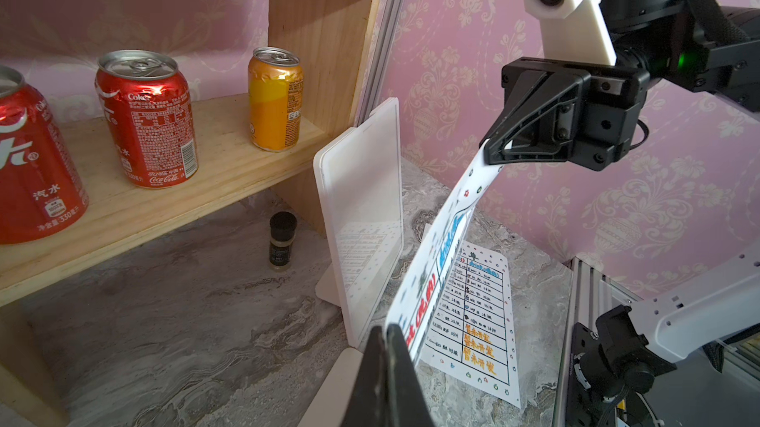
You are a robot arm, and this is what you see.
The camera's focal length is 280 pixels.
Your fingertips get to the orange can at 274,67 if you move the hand 129 millimetres left, 49 millimetres up and 279 millimetres forward.
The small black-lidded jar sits 389 millimetres from the gripper's fingertips.
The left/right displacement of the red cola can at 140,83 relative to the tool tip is 201 millimetres left.
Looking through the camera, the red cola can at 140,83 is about 229 millimetres away.
